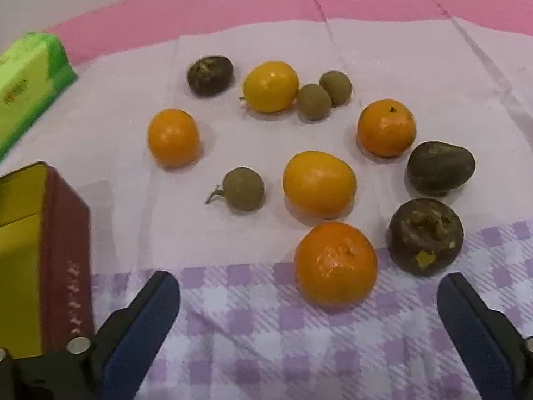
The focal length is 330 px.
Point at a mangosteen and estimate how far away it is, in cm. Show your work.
Pixel: (424, 243)
Opposite edges: (401, 268), (446, 206)
Apparent size = √((446 − 401)² + (268 − 206)²) = 77 px
Real size ≈ 4.1 cm
Depth = focal length × real size / apparent size = 330 × 4.1 / 77 = 17.6 cm
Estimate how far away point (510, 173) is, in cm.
21.1
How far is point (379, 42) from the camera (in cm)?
30.0
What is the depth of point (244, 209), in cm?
19.3
